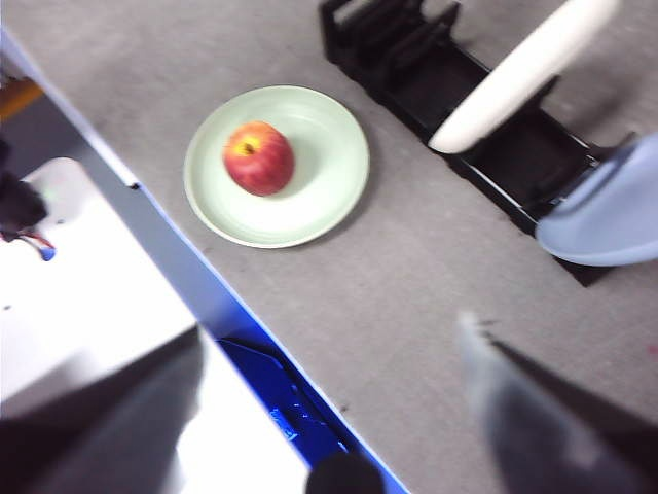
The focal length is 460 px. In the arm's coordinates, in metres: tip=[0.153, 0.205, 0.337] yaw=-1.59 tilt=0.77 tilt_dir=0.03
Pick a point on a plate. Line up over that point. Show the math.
Plate: at (330, 155)
Spot straight below the gripper: (349, 410)
Error right in the image ≈ -0.022 m
Error up in the image ≈ 0.272 m
Image right, in the arm's axes = (cos(yaw), sin(yaw)) = (cos(-1.59), sin(-1.59)) = (-0.019, -1.000)
Image up, in the arm's axes = (-sin(yaw), cos(yaw)) = (1.000, -0.019)
Move = error right × image right + error up × image up = -0.022 × (-0.019, -1.000) + 0.272 × (1.000, -0.019) = (0.272, 0.017) m
New position = tip + move = (0.153, 0.205) + (0.272, 0.017) = (0.425, 0.222) m
Distance to move = √(0.272² + 0.017²) = 0.273 m
Already lined up (within 0.02 m)? 0.273 ≥ 0.02, so no
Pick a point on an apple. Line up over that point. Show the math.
Apple: at (259, 157)
Spot straight below the gripper: (349, 410)
Error right in the image ≈ -0.089 m
Error up in the image ≈ 0.230 m
Image right, in the arm's axes = (cos(yaw), sin(yaw)) = (cos(-1.59), sin(-1.59)) = (-0.019, -1.000)
Image up, in the arm's axes = (-sin(yaw), cos(yaw)) = (1.000, -0.019)
Move = error right × image right + error up × image up = -0.089 × (-0.019, -1.000) + 0.230 × (1.000, -0.019) = (0.232, 0.085) m
New position = tip + move = (0.153, 0.205) + (0.232, 0.085) = (0.385, 0.290) m
Distance to move = √(0.232² + 0.085²) = 0.247 m
Already lined up (within 0.02 m)? 0.247 ≥ 0.02, so no
